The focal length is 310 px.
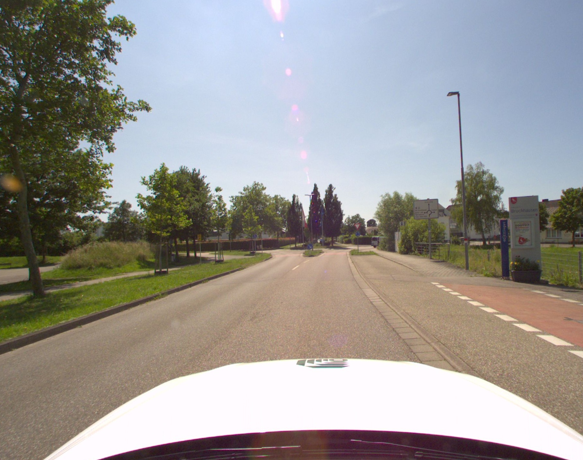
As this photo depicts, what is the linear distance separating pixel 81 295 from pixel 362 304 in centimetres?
1049

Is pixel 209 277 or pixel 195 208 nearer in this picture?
pixel 209 277

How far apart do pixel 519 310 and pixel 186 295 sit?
923 cm

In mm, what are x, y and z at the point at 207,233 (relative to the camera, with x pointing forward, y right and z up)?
(39498, -10136, -430)

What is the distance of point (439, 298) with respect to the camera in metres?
7.81

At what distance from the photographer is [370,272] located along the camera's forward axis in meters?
14.5

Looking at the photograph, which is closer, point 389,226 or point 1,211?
point 1,211

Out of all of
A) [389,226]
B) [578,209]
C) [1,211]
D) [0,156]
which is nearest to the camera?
[0,156]

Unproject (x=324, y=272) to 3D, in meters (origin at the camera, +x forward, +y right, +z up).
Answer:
(15.18, 1.68, -2.06)

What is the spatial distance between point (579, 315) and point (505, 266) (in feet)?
20.0

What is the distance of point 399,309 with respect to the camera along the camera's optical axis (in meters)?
6.53

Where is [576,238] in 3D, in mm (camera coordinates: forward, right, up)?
(48611, 47908, -1371)

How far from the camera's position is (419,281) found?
11119 mm

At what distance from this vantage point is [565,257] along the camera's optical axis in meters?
25.5

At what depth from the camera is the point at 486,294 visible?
837cm

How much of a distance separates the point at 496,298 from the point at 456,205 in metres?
49.9

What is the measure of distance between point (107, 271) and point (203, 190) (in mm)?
18449

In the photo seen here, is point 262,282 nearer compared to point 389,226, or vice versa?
point 262,282

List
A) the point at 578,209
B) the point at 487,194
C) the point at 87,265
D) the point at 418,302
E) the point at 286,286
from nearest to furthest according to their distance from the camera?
1. the point at 418,302
2. the point at 286,286
3. the point at 87,265
4. the point at 578,209
5. the point at 487,194

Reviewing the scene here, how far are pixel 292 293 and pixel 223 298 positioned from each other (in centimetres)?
198

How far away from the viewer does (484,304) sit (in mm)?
7137

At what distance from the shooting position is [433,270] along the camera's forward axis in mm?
14049

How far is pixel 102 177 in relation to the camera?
1343 centimetres
